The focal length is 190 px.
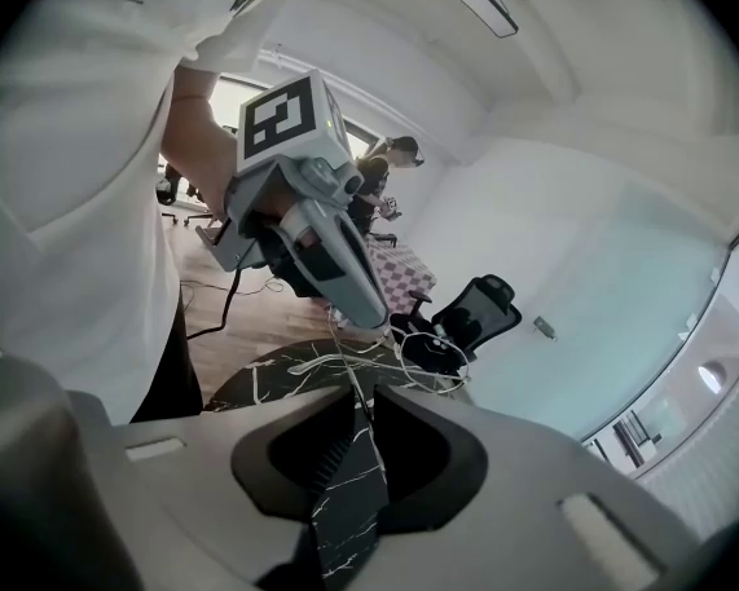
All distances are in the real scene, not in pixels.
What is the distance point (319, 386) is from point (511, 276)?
1.778m

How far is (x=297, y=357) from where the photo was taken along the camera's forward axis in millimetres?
505

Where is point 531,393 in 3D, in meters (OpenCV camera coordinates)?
(1.230, 0.755, 1.150)

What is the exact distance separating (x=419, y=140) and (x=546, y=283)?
239.6cm

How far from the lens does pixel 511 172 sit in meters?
1.595

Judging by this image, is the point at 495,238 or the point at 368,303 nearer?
the point at 368,303

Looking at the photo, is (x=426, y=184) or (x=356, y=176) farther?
(x=426, y=184)

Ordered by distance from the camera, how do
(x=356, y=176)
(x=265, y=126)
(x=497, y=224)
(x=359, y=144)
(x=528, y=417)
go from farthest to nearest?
1. (x=359, y=144)
2. (x=497, y=224)
3. (x=528, y=417)
4. (x=356, y=176)
5. (x=265, y=126)

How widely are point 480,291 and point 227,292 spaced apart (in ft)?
6.873

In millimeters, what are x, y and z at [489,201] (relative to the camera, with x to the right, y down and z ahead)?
(1320, -1027, 1810)

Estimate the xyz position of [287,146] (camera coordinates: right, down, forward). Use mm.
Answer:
(-48, -87, 92)

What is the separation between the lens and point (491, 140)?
1.844 meters

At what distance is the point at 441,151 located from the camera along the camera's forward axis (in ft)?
7.280

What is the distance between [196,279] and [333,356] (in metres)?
1.603

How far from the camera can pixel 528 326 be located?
1.294m

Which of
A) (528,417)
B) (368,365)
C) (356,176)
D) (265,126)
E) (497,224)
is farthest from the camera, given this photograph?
(497,224)

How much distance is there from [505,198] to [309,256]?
2.312 meters

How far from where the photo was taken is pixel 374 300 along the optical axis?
5.33 inches

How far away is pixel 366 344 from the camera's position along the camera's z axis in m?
0.674

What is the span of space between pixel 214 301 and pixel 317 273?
1652 millimetres

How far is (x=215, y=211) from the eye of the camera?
14.3cm

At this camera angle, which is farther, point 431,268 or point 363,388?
point 431,268

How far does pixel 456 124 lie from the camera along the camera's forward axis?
6.575 ft
